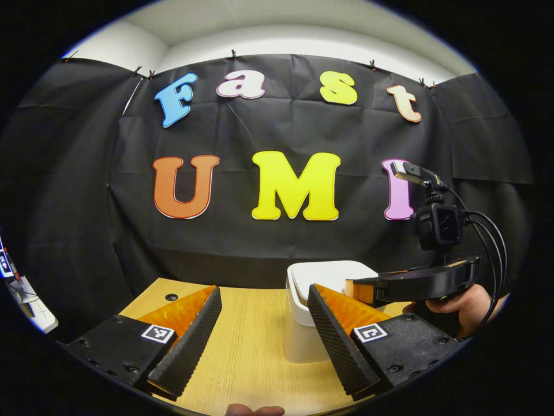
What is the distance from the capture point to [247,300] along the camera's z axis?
620 mm

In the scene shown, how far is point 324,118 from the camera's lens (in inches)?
25.49

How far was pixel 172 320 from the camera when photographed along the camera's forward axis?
7.6 centimetres

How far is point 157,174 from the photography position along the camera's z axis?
0.616 meters

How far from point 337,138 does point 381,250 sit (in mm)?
556

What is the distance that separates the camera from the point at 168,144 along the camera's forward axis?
0.608 meters

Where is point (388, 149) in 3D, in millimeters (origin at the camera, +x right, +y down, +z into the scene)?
(483, -288, 656)

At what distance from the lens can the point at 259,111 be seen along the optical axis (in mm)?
626

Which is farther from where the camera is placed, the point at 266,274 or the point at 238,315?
the point at 266,274

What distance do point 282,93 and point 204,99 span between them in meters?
0.322

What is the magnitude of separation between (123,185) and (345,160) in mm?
945

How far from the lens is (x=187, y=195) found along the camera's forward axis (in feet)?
2.096

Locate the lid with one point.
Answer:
(328, 274)

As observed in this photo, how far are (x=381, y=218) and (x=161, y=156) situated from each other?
0.932 m

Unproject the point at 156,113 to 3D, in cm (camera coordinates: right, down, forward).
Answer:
(-52.1, -47.8, 58.0)

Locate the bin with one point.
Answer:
(305, 323)

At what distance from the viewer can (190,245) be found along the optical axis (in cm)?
65.9
